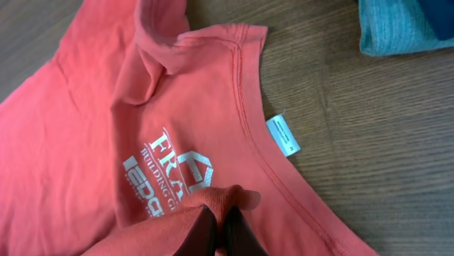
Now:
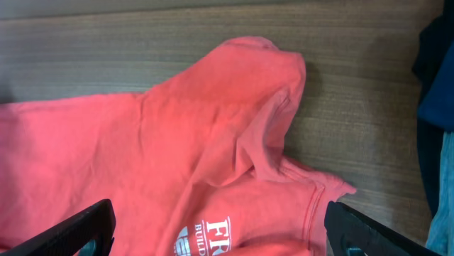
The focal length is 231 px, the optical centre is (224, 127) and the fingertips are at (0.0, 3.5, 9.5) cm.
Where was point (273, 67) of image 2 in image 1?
out of view
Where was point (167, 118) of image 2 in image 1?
[85, 66]
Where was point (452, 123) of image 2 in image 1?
out of view
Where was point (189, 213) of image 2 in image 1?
[126, 142]
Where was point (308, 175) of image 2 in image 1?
[200, 33]
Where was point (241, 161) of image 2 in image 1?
[147, 62]
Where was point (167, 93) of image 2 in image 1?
[73, 41]
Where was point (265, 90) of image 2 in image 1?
out of view
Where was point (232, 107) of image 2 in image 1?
[131, 19]
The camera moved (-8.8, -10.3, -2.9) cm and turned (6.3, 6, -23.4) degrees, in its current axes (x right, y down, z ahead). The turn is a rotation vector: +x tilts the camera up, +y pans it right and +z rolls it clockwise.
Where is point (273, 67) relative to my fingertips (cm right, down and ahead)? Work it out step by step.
In image 1: out of view, so can't triangulate
Estimated depth ≈ 26.2 cm
Right of the camera = (x - centre x) · depth / focal length = (273 - 224) · 26.2 / 231 = 5.6 cm
Down from the camera = (y - centre y) · depth / focal length = (67 - 127) · 26.2 / 231 = -6.8 cm
From the fingertips = (right, down, depth) - fingertips = (5.6, -6.8, 26.2) - (0.0, 3.5, 9.5) = (5.6, -10.3, 16.7) cm
Is that point where the fingertips would close? no
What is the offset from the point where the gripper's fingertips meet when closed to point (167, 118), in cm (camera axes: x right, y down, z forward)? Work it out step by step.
In image 1: (85, 66)
Lens distortion: small
With the camera's turn undone = (85, 66) rotated by (-6.3, -6, 23.4) degrees = (89, 33)
Shift in y = 33 - 118 = -85 px
Pixels from centre = 33 - 127 = -94 px
Depth = (focal length · move down - pixels from centre · move ahead) / shift = (231 · (-10.3) - (-94) · (-2.9)) / (-85) = (-2379.3 - 272.6) / (-85) = -2651.9 / (-85) = 31.2 cm
Right of the camera = (x - centre x) · depth / focal length = (167 - 224) · 31.2 / 231 = -7.7 cm
Down from the camera = (y - centre y) · depth / focal length = (118 - 127) · 31.2 / 231 = -1.2 cm
From the fingertips = (right, down, depth) - fingertips = (-7.7, -1.2, 31.2) - (0.0, 3.5, 9.5) = (-7.7, -4.7, 21.7) cm
Is that point where the fingertips would close? no
